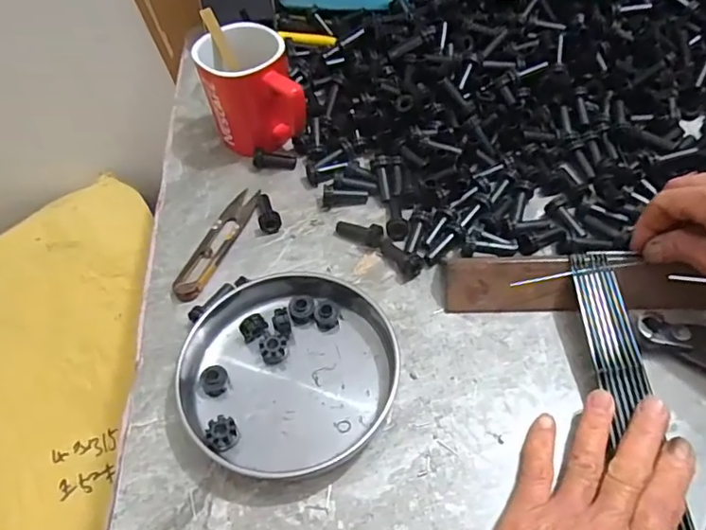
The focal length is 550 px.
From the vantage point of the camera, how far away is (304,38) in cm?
61.8

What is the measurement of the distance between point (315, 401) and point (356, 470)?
0.174 ft

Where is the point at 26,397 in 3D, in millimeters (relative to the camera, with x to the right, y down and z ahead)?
(-439, 178, 736)

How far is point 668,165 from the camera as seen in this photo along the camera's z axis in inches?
17.40

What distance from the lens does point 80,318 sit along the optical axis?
0.767 m

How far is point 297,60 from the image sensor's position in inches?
23.31

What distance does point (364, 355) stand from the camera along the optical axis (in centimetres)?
38.1

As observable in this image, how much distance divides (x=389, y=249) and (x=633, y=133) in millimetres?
239

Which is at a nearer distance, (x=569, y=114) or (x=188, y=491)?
(x=188, y=491)

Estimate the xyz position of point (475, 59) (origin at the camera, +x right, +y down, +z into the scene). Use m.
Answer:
(0.114, -0.192, 0.511)

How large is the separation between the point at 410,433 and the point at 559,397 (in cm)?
10.1

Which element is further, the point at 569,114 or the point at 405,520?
the point at 569,114

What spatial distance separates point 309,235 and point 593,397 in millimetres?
242

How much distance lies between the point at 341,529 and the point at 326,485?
2.6 centimetres

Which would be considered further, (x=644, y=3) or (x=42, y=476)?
(x=42, y=476)

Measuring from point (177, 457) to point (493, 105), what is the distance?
0.381 metres

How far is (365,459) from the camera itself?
33.7cm

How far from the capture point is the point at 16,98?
866mm

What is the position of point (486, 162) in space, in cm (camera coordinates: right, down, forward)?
(11.8, -9.1, 48.3)

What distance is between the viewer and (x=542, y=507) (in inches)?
11.74

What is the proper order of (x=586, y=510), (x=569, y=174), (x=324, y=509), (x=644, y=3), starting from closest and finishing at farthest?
(x=586, y=510) < (x=324, y=509) < (x=569, y=174) < (x=644, y=3)

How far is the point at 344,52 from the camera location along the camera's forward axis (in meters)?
0.559

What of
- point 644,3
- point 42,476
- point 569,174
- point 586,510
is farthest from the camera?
point 42,476
